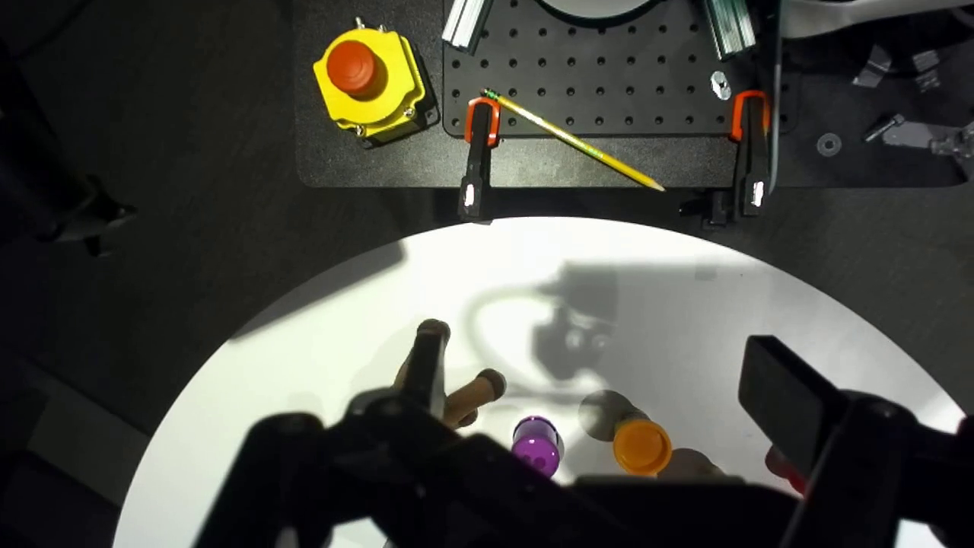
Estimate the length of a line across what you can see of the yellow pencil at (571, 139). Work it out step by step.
True size ≈ 18.5 cm
Edges: (482, 90), (663, 190)
Size in pixels = √((663 − 482)² + (190 − 90)²) = 207 px
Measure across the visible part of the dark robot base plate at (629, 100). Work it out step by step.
True size ≈ 27.4 cm
Edges: (443, 68), (755, 66)
Size in pixels = √((755 − 443)² + (68 − 66)²) = 312 px
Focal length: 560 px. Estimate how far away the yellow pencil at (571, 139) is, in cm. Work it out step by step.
Depth = focal length × true size / size in pixels = 560 × 18.5 / 207 = 50.0 cm
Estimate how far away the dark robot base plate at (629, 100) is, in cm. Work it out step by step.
Depth = focal length × true size / size in pixels = 560 × 27.4 / 312 = 49.2 cm
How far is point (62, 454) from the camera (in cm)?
151.3
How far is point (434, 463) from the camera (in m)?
0.091
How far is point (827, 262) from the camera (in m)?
1.279
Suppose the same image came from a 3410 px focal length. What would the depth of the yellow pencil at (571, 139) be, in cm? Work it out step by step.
Depth = focal length × true size / size in pixels = 3410 × 18.5 / 207 = 304.8 cm
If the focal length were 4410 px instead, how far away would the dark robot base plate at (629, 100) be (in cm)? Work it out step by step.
Depth = focal length × true size / size in pixels = 4410 × 27.4 / 312 = 387.3 cm
